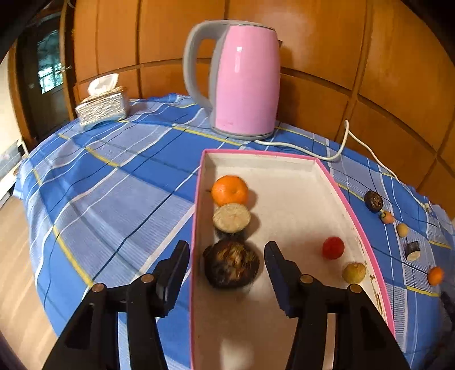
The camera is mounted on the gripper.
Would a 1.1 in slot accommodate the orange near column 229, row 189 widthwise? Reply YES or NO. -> NO.
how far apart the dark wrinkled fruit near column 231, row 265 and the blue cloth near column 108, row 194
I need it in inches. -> Around 8.1 in.
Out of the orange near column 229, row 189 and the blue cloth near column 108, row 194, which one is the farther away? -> The blue cloth.
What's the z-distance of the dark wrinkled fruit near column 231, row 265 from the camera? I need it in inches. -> Around 5.2 in.
